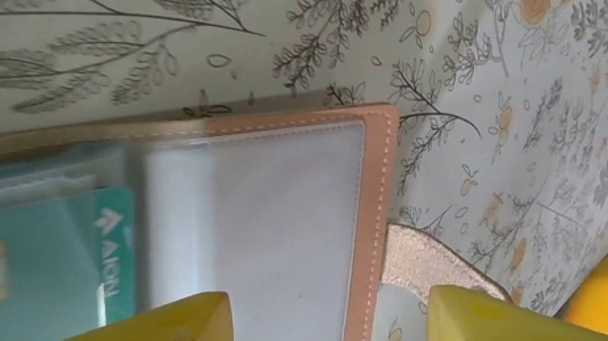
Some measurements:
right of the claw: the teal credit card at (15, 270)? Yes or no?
No
